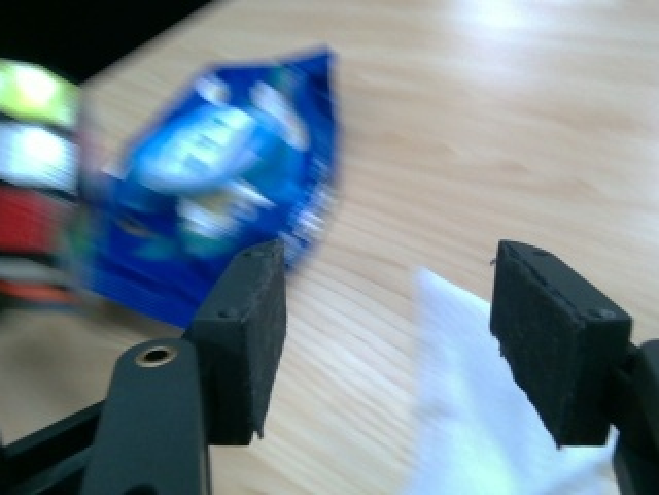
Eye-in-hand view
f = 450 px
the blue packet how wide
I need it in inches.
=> 7.8 inches
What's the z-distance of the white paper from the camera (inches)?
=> 7.1 inches
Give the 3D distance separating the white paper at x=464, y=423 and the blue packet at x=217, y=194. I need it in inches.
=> 6.8 inches
